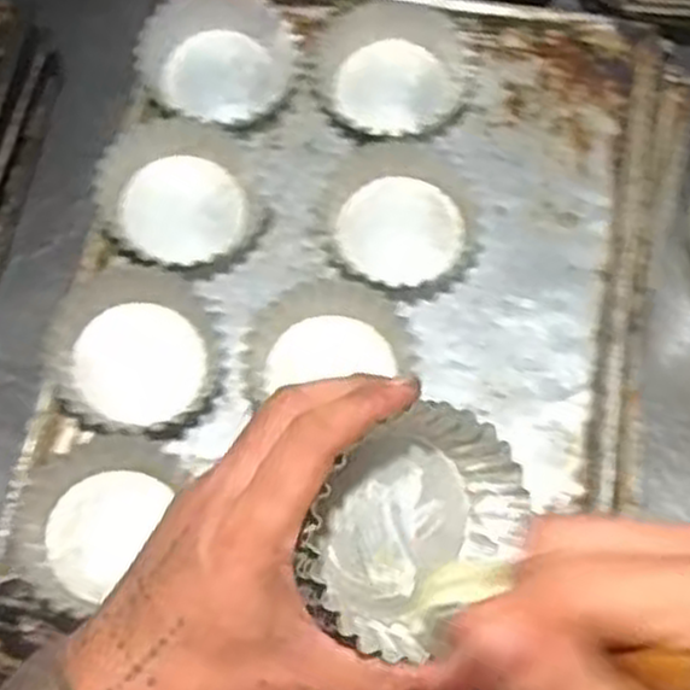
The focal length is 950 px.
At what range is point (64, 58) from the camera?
33.84 inches

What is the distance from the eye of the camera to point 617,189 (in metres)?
0.61

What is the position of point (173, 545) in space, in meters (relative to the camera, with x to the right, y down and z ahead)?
(-0.065, 0.076, 0.354)

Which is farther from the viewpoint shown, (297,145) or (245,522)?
(297,145)

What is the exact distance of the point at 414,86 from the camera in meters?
0.64

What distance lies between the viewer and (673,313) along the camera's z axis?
2.545 feet

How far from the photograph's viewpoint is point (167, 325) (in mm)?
606

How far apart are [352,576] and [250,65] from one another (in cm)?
39.6

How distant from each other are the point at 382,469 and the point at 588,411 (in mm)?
214

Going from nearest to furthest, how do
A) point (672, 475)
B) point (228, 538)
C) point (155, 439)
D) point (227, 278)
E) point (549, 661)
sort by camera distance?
point (549, 661) < point (228, 538) < point (155, 439) < point (227, 278) < point (672, 475)

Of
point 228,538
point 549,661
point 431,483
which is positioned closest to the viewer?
point 549,661

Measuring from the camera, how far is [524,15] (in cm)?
67.3

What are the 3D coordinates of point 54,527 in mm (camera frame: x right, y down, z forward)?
(-163, 103, 529)

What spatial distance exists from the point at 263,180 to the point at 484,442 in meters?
0.29

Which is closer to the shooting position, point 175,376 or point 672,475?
point 175,376

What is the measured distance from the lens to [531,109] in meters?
0.65

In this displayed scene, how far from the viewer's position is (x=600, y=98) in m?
0.64

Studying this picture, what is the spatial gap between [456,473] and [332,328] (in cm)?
19.7

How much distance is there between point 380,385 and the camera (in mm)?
360

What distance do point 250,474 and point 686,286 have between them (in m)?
0.53

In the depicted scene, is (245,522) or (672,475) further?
(672,475)

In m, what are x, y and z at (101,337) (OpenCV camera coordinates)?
(-0.148, -0.004, 0.581)

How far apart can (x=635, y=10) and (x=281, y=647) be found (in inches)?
25.90
